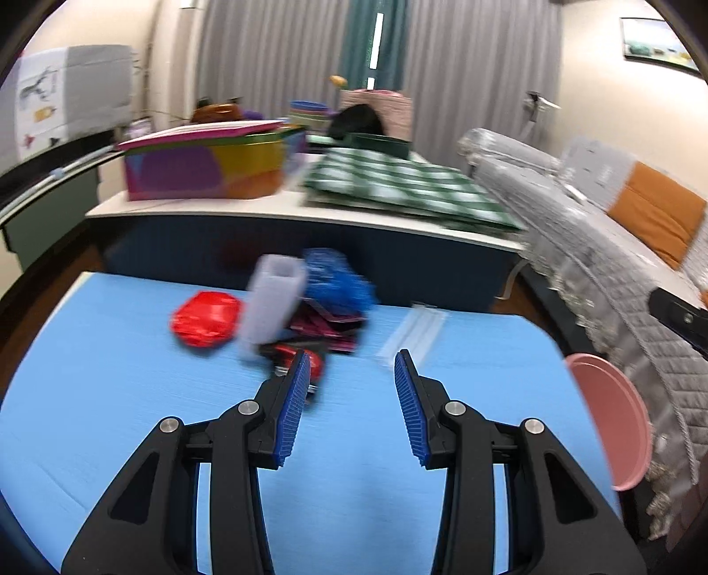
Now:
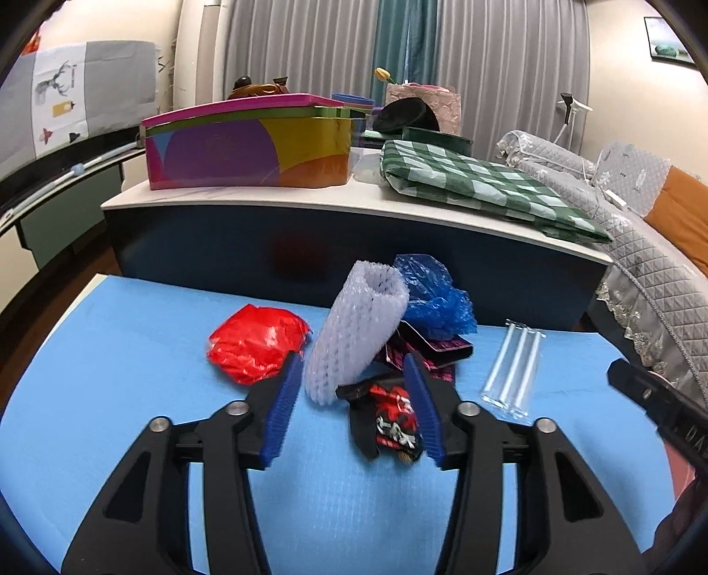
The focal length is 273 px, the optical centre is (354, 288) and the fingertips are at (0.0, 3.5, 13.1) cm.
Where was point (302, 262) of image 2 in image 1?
[241, 257]
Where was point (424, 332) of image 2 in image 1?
[329, 308]
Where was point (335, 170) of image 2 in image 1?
[267, 183]
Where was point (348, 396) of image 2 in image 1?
[262, 352]
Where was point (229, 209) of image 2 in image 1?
[185, 218]
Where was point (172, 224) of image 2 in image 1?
[143, 230]
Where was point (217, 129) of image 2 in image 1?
[177, 153]
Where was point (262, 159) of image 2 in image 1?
[210, 177]
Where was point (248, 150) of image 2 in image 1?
[200, 170]
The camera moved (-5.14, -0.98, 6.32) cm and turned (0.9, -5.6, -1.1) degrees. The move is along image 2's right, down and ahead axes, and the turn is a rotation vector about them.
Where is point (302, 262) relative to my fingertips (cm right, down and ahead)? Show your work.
Match in image 1: (241, 257)
Lens distortion: too large to triangulate
Depth ~ 23.0 cm
Right of the camera = (x - centre x) * depth / focal length = (302 - 354) * 23.0 / 273 = -4.4 cm
Down from the camera = (y - centre y) * depth / focal length = (262 - 288) * 23.0 / 273 = -2.2 cm
From the fingertips = (right, down, depth) - fingertips = (-4.4, -2.2, 23.0) - (0.0, 3.5, 13.1) = (-4.4, -5.7, 9.9) cm
Between the fingers? no
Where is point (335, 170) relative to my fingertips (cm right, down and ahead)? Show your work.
Match in image 1: (267, 183)
Lens distortion: too large to triangulate
Depth ~ 23.0 cm
Right of the camera ~ -1.7 cm
Down from the camera ~ -10.7 cm
From the fingertips = (right, down, depth) - fingertips = (-1.7, -10.7, 23.0) - (0.0, 3.5, 13.1) = (-1.7, -14.2, 9.9) cm
Between the fingers? no
